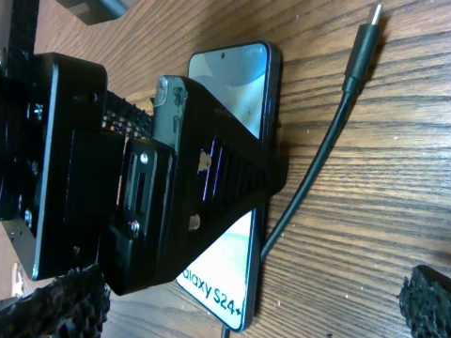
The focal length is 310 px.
If the hand keeps moving straight where it points, how far until the fingertips are level with the charger at (314, 161) (inches)?
=> 2.2 inches.
If the hand keeps moving straight where it points, how far until the fingertips are level with the phone at (237, 89) (inches)?
=> 3.7 inches.
Please give the horizontal and the vertical move that line up the jaws with the phone at (237, 89). (in inches)
=> 0.5 inches to the left, then 1.6 inches up.
Compared with the jaws, is the charger at (314, 161) on the left or the right?
=> Right.
If I want the jaws centered on the charger at (314, 161) vertically in the wrist view, how far up or down do I go (inches)?
=> 0.6 inches up.
